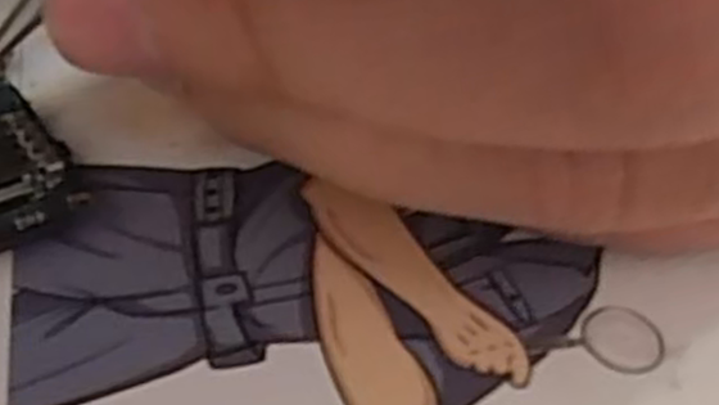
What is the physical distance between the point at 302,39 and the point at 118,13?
0.02 m

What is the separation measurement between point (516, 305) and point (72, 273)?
0.04m

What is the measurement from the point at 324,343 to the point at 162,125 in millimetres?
35

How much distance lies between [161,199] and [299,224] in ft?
0.05

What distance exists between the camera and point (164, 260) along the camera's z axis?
9.8cm

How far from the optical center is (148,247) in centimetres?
9.9

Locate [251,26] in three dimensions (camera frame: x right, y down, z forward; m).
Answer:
(-0.008, -0.013, 0.073)

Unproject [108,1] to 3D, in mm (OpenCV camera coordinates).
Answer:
(-22, -17, 84)

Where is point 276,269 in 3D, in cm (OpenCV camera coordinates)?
(-0.8, 0.7, 9.8)

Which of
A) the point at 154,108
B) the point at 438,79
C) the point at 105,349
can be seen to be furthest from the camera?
the point at 154,108

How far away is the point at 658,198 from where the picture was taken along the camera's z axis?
76mm

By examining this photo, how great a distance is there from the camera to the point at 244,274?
0.319 ft

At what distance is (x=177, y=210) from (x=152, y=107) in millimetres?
16

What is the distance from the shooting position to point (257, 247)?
10.0 centimetres

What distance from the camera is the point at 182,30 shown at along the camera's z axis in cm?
7.8

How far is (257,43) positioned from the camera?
73 mm

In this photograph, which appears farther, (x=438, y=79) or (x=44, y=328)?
(x=44, y=328)

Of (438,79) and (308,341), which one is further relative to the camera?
(308,341)

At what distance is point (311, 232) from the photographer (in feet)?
0.33

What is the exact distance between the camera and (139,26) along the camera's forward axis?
0.269 ft

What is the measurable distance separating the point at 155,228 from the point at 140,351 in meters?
0.01

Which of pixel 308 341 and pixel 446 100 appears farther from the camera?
pixel 308 341

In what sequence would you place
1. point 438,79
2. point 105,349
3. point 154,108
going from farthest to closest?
point 154,108 > point 105,349 > point 438,79
